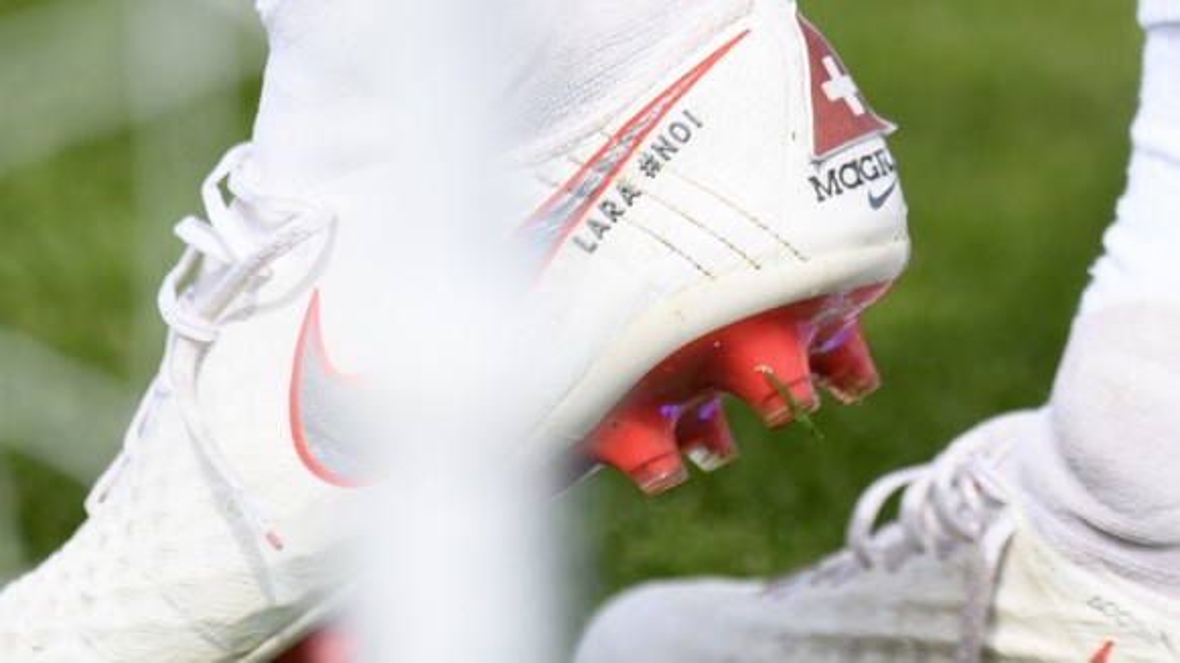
**Question:** Please verify whether the lens is less than 40 cm from pixel (254, 509). Write 1 for yes and 0 for no.
**Answer:** 0

**Question:** From where this photo was taken, how far away is the nike swoosh logo at (601, 171)?
**Answer:** about 87.8 cm

**Question:** What's the distance between the nike swoosh logo at (601, 171) and pixel (1099, 365)?
**Answer:** about 13.8 cm

